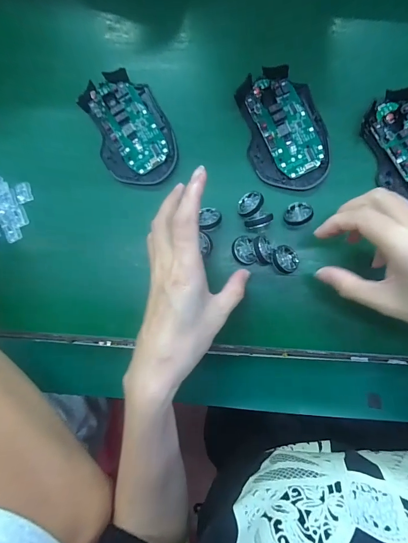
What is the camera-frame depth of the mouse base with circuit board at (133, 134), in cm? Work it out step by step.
Edge pixels: (105, 72), (155, 185)
True size parallel to the image plane ≈ 12.1 cm
Apparent size = √((155 - 105)² + (185 - 72)²) = 124 px
Focal length ≈ 300 px
Distance from the camera = focal length × true size / apparent size = 300 × 12.1 / 124 = 29.3 cm
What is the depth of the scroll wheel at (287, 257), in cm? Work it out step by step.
Edge pixels: (285, 245), (285, 274)
True size parallel to the image plane ≈ 2.7 cm
Apparent size = 274 - 245 = 29 px
Distance from the camera = focal length × true size / apparent size = 300 × 2.7 / 29 = 27.9 cm
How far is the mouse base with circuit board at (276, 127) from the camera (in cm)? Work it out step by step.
Edge pixels: (269, 66), (298, 190)
True size parallel to the image plane ≈ 12.0 cm
Apparent size = √((298 - 269)² + (190 - 66)²) = 127 px
Distance from the camera = focal length × true size / apparent size = 300 × 12.0 / 127 = 28.3 cm
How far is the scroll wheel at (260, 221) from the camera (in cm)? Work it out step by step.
Edge pixels: (245, 227), (273, 214)
True size parallel to the image plane ≈ 2.8 cm
Apparent size = √((273 - 245)² + (227 - 214)²) = 31 px
Distance from the camera = focal length × true size / apparent size = 300 × 2.8 / 31 = 27.1 cm
